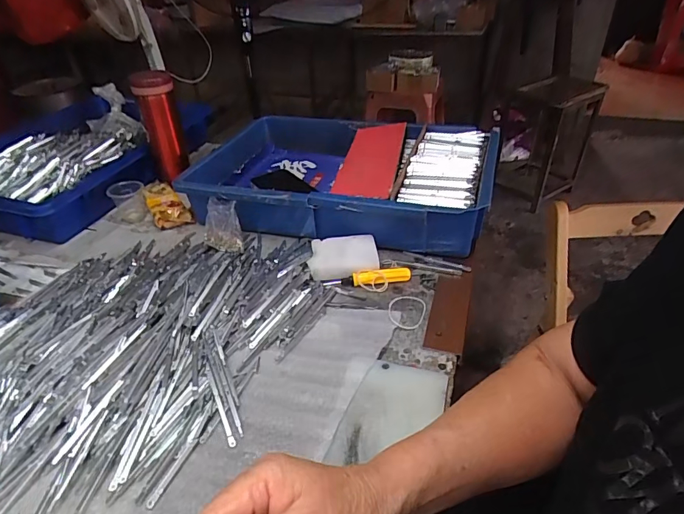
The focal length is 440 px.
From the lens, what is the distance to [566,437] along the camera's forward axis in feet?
1.017

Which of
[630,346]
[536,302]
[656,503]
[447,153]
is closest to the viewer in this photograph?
[656,503]

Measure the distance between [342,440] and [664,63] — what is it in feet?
8.741

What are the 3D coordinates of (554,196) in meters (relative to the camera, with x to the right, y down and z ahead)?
(0.787, -0.224, 1.632)

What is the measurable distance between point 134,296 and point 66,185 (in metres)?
0.251

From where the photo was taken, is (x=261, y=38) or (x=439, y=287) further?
(x=261, y=38)

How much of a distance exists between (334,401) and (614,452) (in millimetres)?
216

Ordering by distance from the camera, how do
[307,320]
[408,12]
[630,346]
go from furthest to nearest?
1. [408,12]
2. [307,320]
3. [630,346]

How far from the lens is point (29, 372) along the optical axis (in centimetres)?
39.8

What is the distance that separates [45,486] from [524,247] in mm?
1537

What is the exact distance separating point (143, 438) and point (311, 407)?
14.0cm

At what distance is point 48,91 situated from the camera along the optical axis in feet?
6.741

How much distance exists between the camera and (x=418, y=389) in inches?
15.61

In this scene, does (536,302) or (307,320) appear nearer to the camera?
(307,320)

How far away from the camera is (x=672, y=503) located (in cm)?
21.1

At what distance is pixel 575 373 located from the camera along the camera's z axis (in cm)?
30.9

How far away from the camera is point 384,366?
0.417 meters

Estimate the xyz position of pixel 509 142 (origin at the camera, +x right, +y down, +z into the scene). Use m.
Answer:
(0.700, -0.479, 1.841)

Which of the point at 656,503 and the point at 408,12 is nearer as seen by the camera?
the point at 656,503

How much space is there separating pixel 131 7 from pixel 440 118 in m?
1.138

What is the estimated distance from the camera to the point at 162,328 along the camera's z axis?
442 millimetres

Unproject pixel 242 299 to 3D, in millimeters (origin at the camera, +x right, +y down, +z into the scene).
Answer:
(-109, 46, 482)

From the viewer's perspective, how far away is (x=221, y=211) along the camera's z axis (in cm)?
56.6
